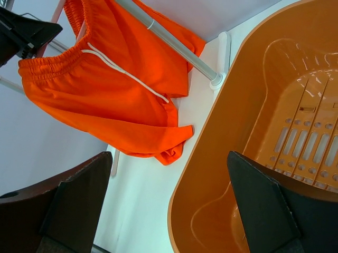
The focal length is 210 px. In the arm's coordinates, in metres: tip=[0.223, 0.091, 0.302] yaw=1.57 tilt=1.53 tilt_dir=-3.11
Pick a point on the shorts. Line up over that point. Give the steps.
Shorts: pixel (105, 95)
Where the gripper would land: (301, 220)
Offset right in the picture: about -0.267 m
Offset up in the picture: about 0.299 m
Picture right, in the arm's axes = (cos(yaw), sin(yaw)) = (cos(1.57), sin(1.57)) = (0.001, 1.000)
Picture up, in the arm's axes = (-sin(yaw), cos(yaw)) = (-1.000, 0.001)
Move = offset right * picture right + offset up * picture up = -0.267 * (0.001, 1.000) + 0.299 * (-1.000, 0.001) = (-0.299, -0.267) m
Target = tip + move = (0.223, 0.091) + (-0.299, -0.267) = (-0.076, -0.176) m
Length of the move = sqrt((-0.299)^2 + (-0.267)^2) = 0.401 m
Lined up before the move (within 0.02 m)? 0.401 >= 0.02, so no
